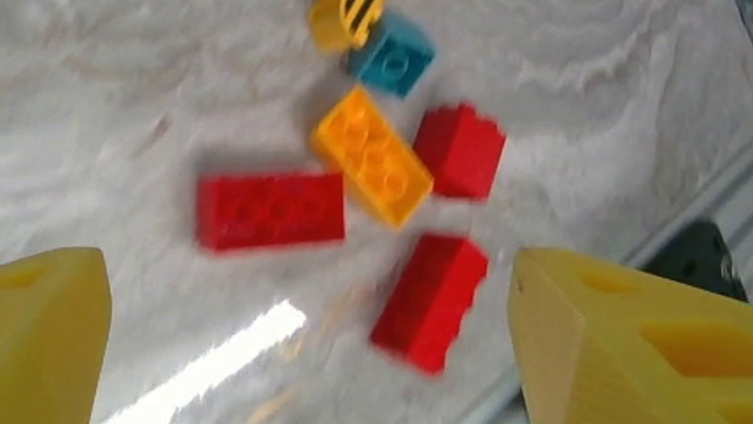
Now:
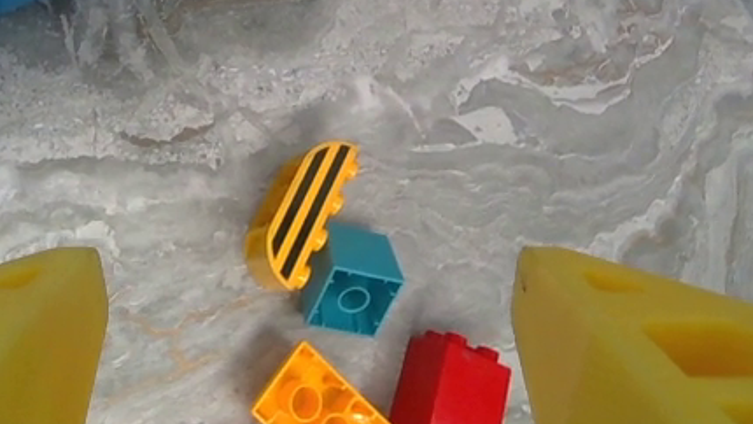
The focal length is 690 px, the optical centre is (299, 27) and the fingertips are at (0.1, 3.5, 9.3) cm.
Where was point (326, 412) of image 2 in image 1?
[367, 146]
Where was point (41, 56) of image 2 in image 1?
out of view
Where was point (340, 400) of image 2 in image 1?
[379, 139]
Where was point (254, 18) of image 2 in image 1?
out of view
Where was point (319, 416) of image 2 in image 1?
[362, 148]
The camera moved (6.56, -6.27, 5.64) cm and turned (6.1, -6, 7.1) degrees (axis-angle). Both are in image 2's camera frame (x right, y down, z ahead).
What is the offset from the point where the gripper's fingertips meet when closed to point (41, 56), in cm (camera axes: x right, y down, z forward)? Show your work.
In image 1: out of view, so can't triangulate
Depth by eye ~ 28.4 cm
Right of the camera = (x - centre x) * depth / focal length = (41 - 299) * 28.4 / 690 = -10.6 cm
Down from the camera = (y - centre y) * depth / focal length = (56 - 27) * 28.4 / 690 = 1.2 cm
Offset = (right, down, depth) - fingertips = (-10.6, 1.2, 28.4) - (0.1, 3.5, 9.3) = (-10.7, -2.3, 19.1) cm
Between the fingers? no
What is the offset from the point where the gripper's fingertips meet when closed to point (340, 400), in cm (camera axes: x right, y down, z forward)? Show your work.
In image 1: (379, 139)
Lens distortion: small
Without the rotation = (379, 139) rotated by (-6.1, 6, -7.1) degrees = (475, 203)
Shift in y = 203 - 400 = -197 px
Pixels from centre = 203 - 27 = 176 px
Depth = (focal length * move down - pixels from centre * move ahead) / shift = (690 * (-6.27) - 176 * 5.64) / (-197) = (-4326.3 - 992.64) / (-197) = -5318.94 / (-197) = 27.0 cm
Right of the camera = (x - centre x) * depth / focal length = (340 - 299) * 27.0 / 690 = 1.6 cm
Down from the camera = (y - centre y) * depth / focal length = (400 - 27) * 27.0 / 690 = 14.6 cm
Offset = (right, down, depth) - fingertips = (1.6, 14.6, 27.0) - (0.1, 3.5, 9.3) = (1.5, 11.1, 17.7) cm
Between the fingers? no
